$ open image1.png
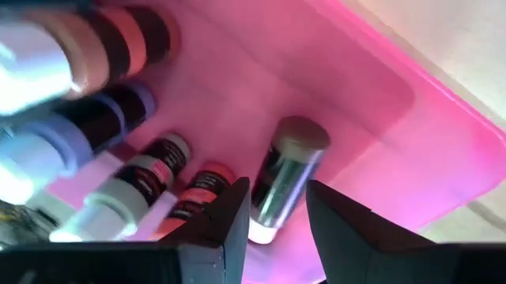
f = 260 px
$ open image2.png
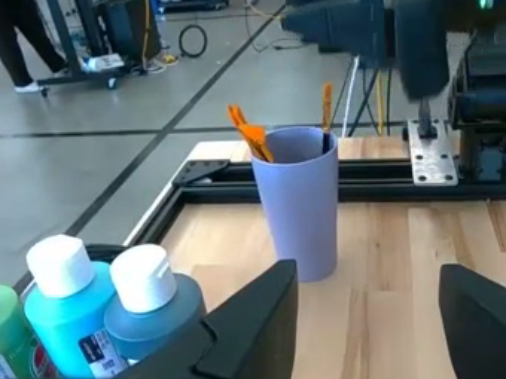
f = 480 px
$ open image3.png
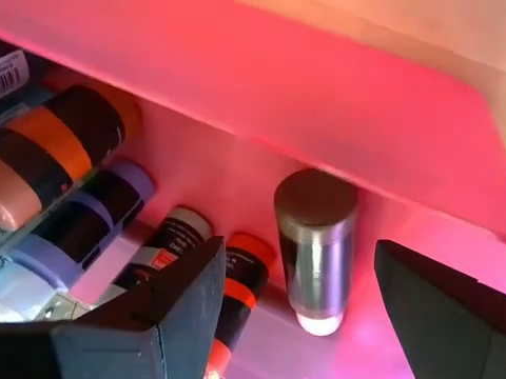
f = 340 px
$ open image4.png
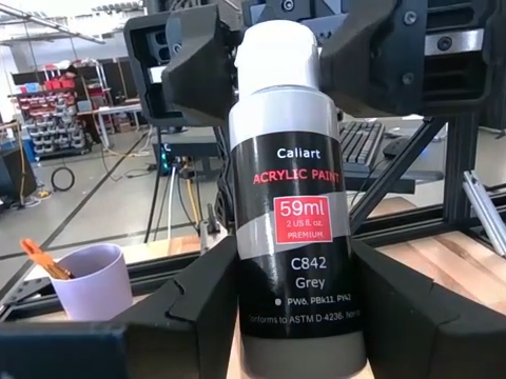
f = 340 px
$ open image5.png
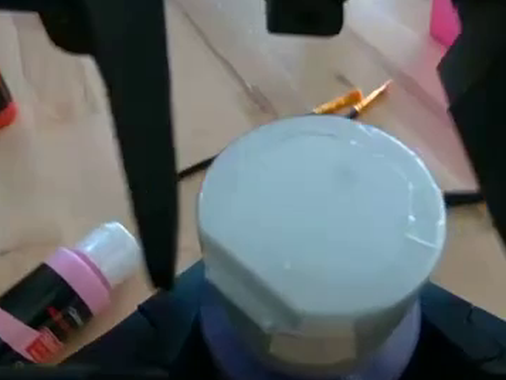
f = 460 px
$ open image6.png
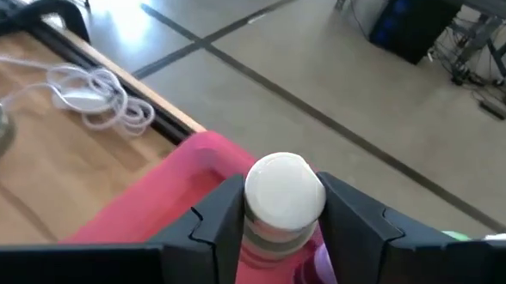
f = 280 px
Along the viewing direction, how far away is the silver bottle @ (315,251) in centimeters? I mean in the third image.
14.3
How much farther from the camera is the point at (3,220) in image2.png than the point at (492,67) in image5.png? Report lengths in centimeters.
236.2
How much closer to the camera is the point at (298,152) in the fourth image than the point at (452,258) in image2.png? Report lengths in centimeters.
35.6
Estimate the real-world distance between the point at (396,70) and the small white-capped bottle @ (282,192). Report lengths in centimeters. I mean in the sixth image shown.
241.6
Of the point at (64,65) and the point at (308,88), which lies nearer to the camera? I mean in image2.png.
point at (308,88)
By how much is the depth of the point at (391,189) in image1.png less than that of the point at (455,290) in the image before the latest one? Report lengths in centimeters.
4.9
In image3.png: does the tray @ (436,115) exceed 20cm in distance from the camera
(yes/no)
no
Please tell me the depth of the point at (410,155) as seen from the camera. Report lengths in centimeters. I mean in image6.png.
160.5
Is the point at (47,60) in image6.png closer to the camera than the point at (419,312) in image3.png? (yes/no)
no
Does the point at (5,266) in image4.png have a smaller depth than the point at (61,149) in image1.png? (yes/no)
no
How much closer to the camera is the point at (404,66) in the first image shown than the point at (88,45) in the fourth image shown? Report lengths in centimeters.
464.6
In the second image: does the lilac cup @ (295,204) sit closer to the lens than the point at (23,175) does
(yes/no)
yes
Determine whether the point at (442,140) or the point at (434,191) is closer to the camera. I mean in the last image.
point at (434,191)
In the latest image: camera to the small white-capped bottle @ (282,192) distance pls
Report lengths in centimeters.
8.9
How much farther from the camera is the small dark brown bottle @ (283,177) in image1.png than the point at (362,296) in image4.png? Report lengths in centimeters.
7.0
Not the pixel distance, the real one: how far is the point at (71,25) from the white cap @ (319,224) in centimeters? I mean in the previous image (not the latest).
8.8
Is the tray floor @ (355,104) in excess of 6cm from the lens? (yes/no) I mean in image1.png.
yes
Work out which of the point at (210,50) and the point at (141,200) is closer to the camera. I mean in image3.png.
point at (210,50)
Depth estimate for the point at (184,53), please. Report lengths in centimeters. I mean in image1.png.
16.6
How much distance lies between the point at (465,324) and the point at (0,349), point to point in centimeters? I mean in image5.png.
17.5
